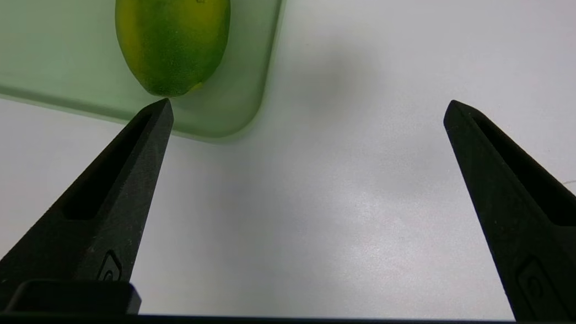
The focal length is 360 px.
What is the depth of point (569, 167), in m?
0.224
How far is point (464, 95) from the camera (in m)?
0.228
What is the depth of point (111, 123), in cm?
24.8
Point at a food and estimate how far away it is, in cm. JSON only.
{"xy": [171, 14], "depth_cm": 17.6}
